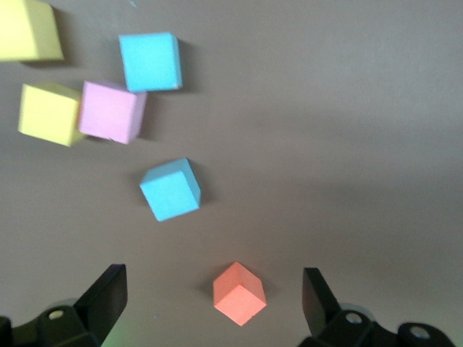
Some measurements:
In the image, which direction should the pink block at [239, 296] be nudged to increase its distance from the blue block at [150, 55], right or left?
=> right
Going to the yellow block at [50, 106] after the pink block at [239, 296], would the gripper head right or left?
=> left
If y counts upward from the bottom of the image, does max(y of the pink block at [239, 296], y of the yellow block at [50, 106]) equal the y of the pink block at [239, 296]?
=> no
